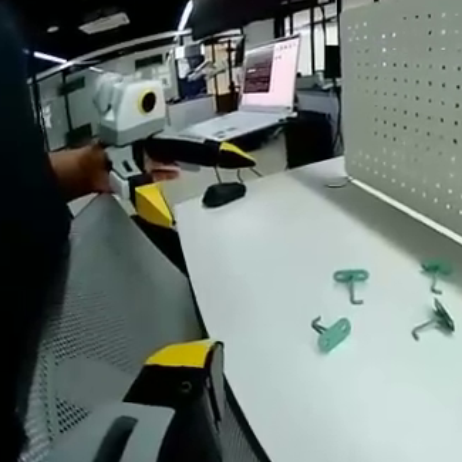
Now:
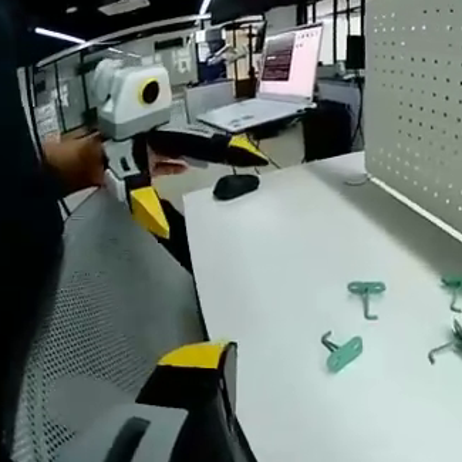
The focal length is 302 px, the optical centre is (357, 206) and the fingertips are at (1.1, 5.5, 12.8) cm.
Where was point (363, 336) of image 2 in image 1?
[350, 319]
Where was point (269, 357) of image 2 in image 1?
[263, 343]
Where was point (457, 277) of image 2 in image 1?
[434, 262]
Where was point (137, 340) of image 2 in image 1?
[144, 330]
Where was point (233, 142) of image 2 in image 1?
[224, 147]
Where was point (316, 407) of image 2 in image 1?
[309, 386]
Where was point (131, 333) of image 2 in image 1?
[136, 325]
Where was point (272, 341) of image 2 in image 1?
[265, 329]
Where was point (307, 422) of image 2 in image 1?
[302, 400]
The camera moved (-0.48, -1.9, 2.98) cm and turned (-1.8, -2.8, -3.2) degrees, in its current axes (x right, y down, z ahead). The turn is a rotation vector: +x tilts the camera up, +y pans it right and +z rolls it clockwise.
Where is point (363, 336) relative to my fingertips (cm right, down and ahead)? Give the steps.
Same point in image 1: (350, 319)
Lens distortion: too large to triangulate
Depth by eye ≈ 29.4 cm
Right of the camera ≈ 0.6 cm
Down from the camera ≈ 13.7 cm
Offset = (right, down, depth) - fingertips = (0.6, 13.7, 29.4) - (1.1, 5.5, 12.8) = (-0.5, 8.2, 16.6) cm
Would closing now pinch that exact spot? no
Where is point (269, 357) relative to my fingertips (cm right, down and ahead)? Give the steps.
Same point in image 1: (263, 343)
Lens distortion: too large to triangulate
Depth by eye ≈ 26.6 cm
Right of the camera ≈ -8.8 cm
Down from the camera ≈ 15.2 cm
Offset = (right, down, depth) - fingertips = (-8.8, 15.2, 26.6) - (1.1, 5.5, 12.8) = (-9.9, 9.7, 13.8) cm
Would closing now pinch that exact spot? no
